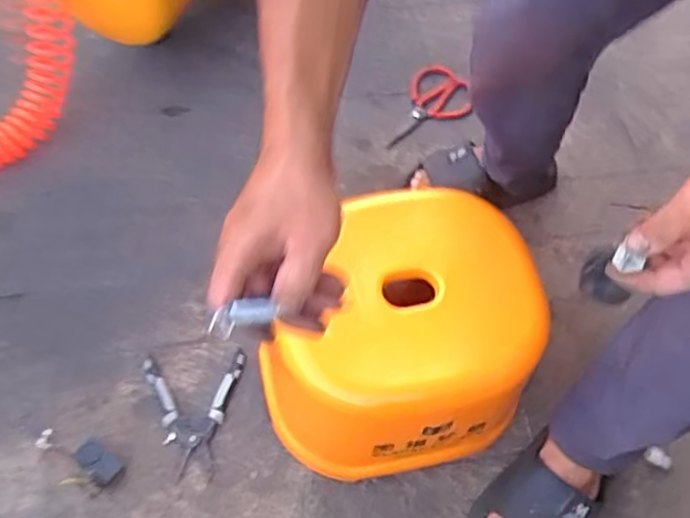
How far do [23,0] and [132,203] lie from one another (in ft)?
0.987

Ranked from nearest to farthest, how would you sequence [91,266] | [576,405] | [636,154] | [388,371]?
[388,371] → [576,405] → [91,266] → [636,154]

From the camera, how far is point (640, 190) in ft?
3.547

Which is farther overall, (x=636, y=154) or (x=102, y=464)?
(x=636, y=154)

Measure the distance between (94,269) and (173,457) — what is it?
0.971 feet

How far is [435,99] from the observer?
1106 mm

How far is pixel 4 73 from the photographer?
1.097 metres

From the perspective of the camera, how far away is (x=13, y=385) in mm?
862

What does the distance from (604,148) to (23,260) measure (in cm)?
87.0

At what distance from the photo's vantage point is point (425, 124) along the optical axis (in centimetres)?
108.3

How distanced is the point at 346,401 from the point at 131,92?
23.96 inches

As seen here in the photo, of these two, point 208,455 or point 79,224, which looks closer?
point 208,455

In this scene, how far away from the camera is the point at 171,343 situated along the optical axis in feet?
2.898

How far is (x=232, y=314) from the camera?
1.350 feet

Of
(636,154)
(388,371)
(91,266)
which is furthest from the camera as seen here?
(636,154)

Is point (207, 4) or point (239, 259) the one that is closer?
point (239, 259)

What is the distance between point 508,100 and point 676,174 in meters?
0.519

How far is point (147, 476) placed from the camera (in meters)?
0.803

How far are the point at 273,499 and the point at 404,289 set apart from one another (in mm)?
301

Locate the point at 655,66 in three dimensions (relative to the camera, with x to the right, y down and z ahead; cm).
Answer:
(49.8, -30.8, 110.9)

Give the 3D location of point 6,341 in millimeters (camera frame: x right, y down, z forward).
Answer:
(-432, 105, 881)

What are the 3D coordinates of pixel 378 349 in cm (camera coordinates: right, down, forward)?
(3.4, 9.0, 69.1)

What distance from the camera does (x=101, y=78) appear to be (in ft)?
3.314
